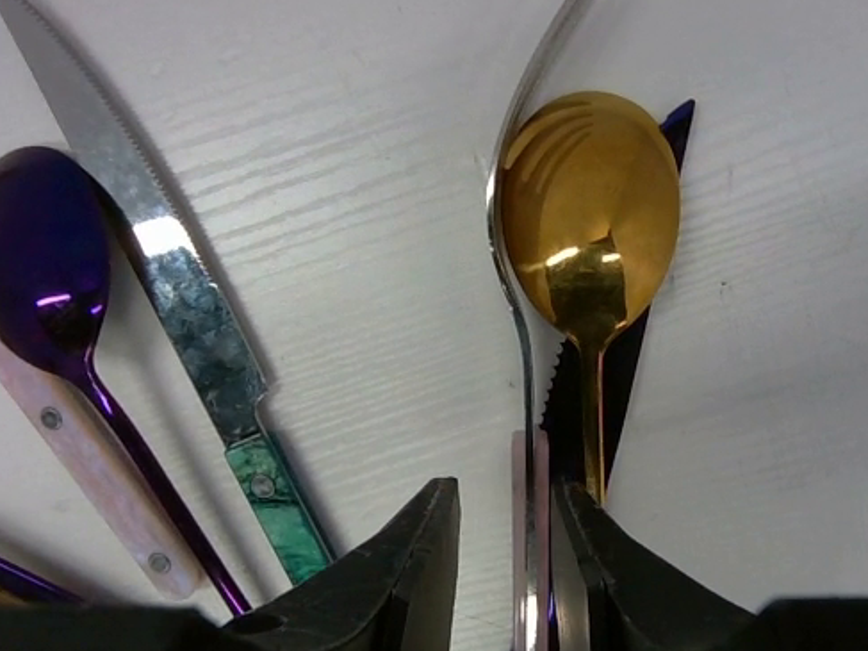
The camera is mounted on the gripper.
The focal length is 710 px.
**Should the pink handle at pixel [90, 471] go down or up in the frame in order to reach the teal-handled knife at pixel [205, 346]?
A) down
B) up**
B

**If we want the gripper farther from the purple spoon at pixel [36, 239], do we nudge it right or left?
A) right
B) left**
A

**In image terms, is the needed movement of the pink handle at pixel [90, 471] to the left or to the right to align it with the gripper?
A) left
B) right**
B

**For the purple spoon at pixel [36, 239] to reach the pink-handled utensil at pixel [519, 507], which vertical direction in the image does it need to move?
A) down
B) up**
A

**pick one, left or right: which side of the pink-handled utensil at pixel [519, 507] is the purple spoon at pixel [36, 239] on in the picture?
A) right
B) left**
B

